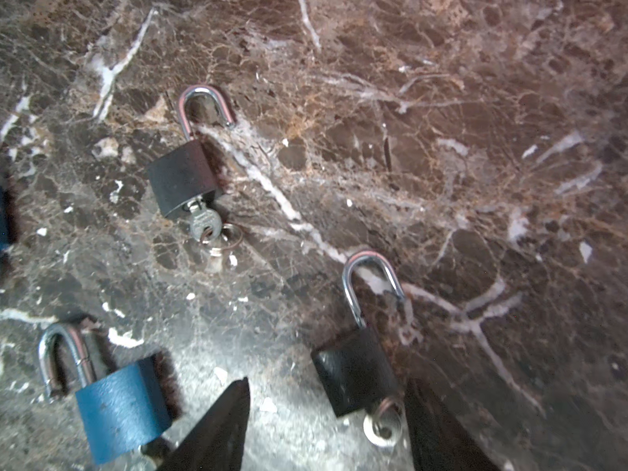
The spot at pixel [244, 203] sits 144 millimetres from the camera.
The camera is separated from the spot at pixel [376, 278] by 128 millimetres.
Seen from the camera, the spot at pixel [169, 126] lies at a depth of 156 millimetres.
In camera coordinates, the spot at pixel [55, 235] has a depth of 160 millimetres.
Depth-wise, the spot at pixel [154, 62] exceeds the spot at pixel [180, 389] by 26 millimetres.
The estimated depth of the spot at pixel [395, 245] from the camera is 129 millimetres.
